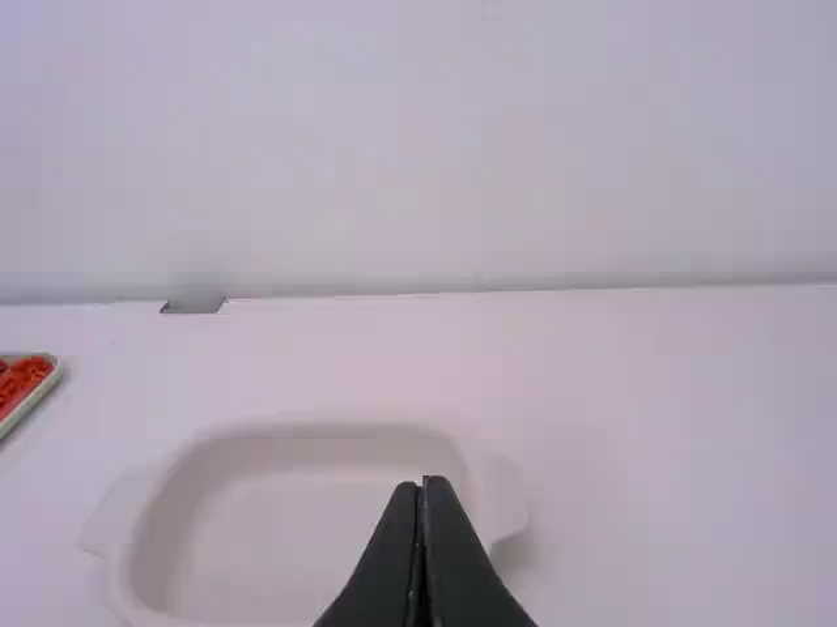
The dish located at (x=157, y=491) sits 25.9 cm from the gripper's fingertips.
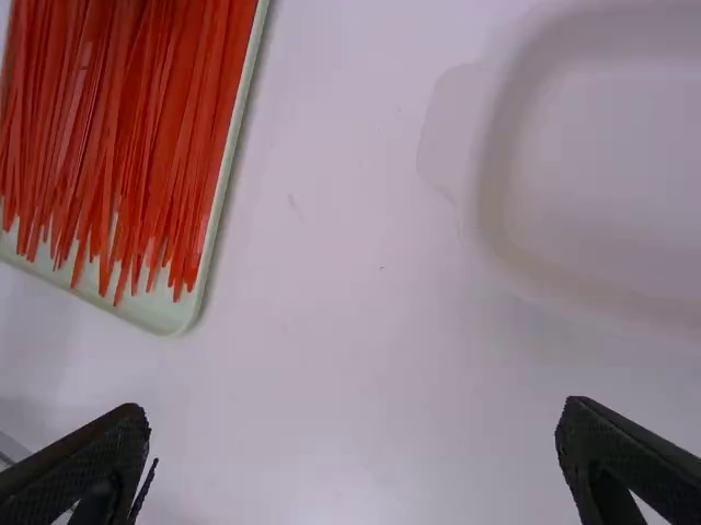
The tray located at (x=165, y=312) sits 27.0 cm from the gripper's fingertips.
